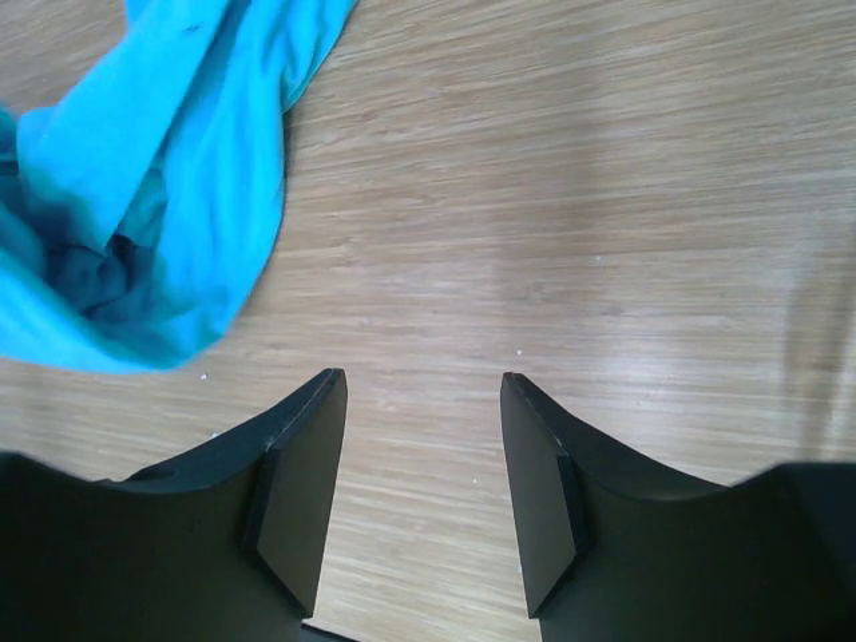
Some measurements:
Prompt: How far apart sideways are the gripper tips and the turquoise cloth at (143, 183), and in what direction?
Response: Left: 0.161 metres.

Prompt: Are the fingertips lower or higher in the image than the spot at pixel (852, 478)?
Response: Higher.

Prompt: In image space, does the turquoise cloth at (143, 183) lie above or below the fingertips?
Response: Above.

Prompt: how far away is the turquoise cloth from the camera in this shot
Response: Approx. 0.296 metres.

